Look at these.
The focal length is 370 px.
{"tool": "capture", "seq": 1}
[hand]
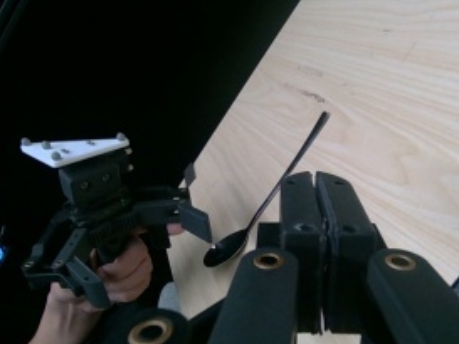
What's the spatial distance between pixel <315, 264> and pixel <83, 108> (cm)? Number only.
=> 106.6
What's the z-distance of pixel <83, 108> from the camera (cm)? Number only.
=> 104.3
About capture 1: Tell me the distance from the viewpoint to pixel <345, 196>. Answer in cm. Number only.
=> 9.2
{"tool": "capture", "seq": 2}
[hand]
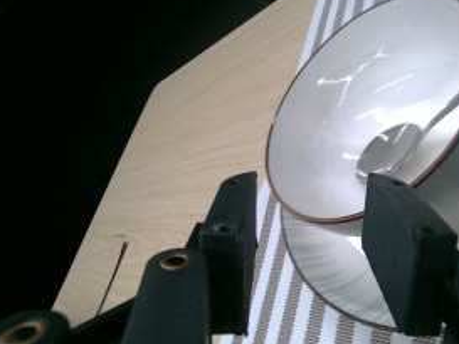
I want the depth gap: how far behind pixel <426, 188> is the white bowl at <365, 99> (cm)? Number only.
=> 7.6
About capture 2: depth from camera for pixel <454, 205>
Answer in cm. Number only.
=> 12.8
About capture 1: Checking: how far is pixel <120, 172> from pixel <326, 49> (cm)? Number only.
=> 24.3
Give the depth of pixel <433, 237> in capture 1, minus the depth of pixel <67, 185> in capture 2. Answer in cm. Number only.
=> -108.0
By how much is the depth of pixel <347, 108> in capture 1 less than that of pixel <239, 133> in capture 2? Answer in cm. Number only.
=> 9.0
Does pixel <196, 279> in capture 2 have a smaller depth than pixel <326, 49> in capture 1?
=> yep
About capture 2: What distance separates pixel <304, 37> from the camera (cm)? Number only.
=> 38.1
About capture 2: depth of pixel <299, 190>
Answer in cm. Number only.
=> 18.3
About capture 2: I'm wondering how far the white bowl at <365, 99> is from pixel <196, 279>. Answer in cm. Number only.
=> 16.3
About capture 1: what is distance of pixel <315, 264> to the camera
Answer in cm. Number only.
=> 7.7
